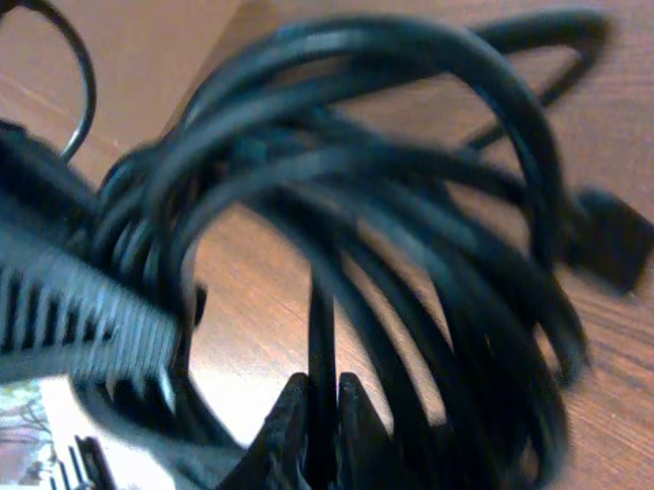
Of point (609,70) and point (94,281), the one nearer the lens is point (94,281).
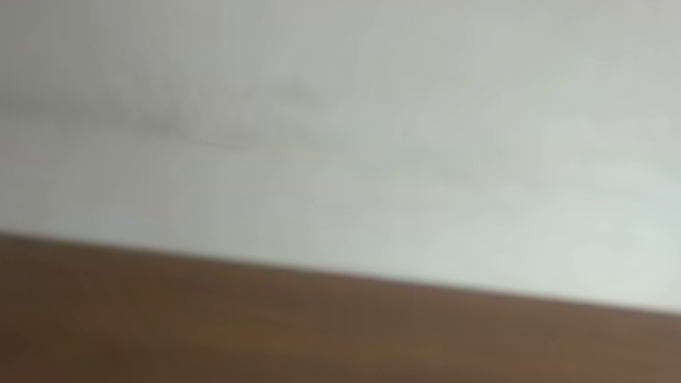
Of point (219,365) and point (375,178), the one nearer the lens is point (219,365).
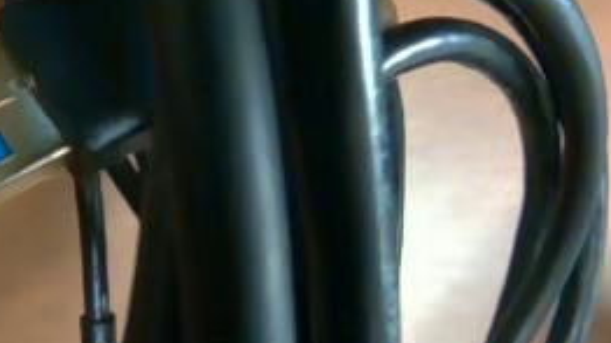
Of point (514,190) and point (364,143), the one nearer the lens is point (364,143).
